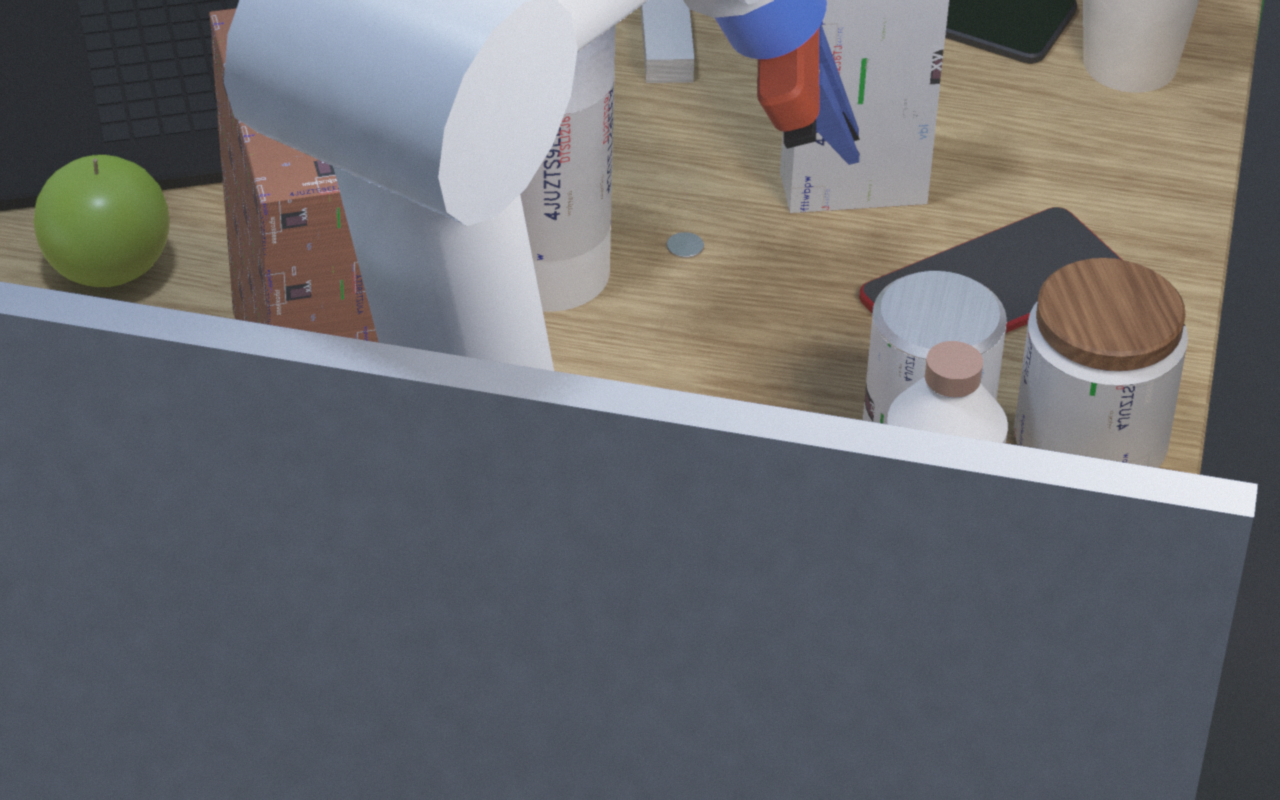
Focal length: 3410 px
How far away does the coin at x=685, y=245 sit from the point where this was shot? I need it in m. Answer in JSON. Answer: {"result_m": 2.09}
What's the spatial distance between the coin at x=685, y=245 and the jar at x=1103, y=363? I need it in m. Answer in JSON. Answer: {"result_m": 0.32}
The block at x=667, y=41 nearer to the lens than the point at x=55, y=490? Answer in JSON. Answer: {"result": false}
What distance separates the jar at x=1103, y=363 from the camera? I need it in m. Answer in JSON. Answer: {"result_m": 1.88}
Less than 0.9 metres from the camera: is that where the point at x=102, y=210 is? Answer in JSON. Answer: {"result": false}
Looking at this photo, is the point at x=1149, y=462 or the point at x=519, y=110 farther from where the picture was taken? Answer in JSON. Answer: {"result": "point at x=1149, y=462"}
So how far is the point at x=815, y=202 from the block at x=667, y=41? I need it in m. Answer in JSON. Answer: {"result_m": 0.17}
